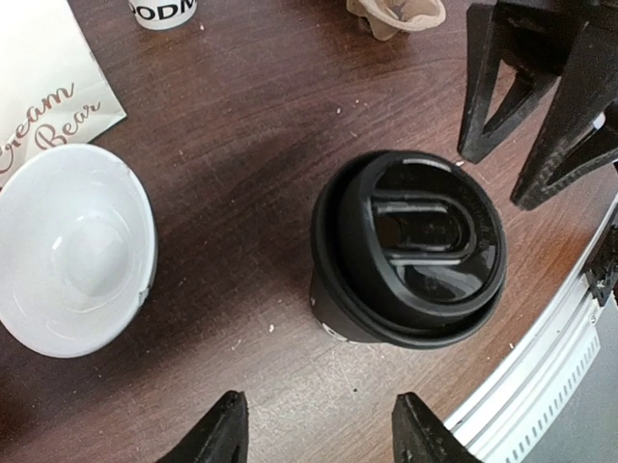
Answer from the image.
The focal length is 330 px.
(1) Do you know how far the fingertips are from the paper bag @ [59, 100]? In inches, please. Format: JSON
Solution: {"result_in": 9.0}
(2) Compute the left/right, up/down and forward/back components of the move to the white bowl @ [78, 233], in the hand frame. In inches, please. Format: JSON Count right and up and forward as positive.
Solution: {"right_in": -6.4, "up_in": 0.7, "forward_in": 3.9}
(3) What is the full left/right, up/down, forward/back move of the jaws toward the cup @ [155, 14]? In inches, please. Format: JSON Use signs: + is right and up and forward.
Solution: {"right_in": -5.6, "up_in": 7.0, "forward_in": 8.1}
